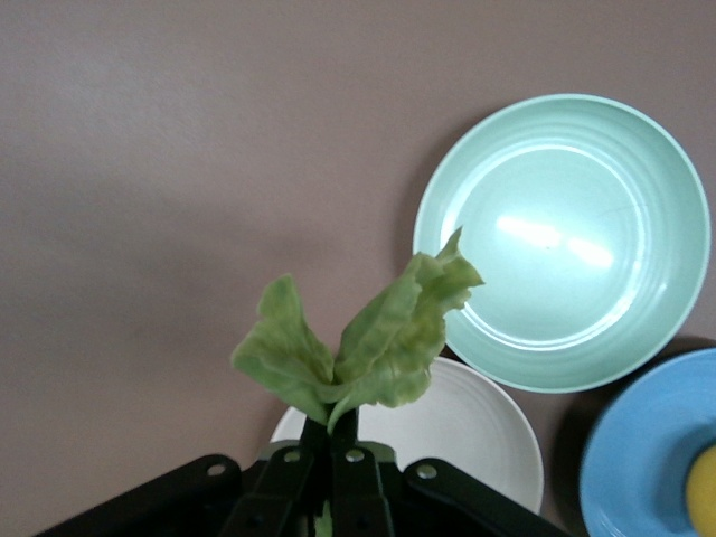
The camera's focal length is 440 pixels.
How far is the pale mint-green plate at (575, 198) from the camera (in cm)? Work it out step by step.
Actual span ≈ 19.5 cm
Edge pixels: (517, 103), (615, 378)
Span in the image = √((615 − 517)² + (378 − 103)²) = 292 px
Depth = focal length × actual span ÷ span in the image = 440 × 19.5 ÷ 292 = 29.4 cm
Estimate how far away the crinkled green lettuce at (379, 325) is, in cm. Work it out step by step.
Actual span ≈ 7.6 cm
Edge pixels: (250, 375), (468, 292)
Span in the image = √((468 − 250)² + (375 − 292)²) = 233 px
Depth = focal length × actual span ÷ span in the image = 440 × 7.6 ÷ 233 = 14.4 cm
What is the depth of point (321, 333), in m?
0.314
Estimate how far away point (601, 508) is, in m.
0.320
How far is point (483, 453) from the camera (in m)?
0.317
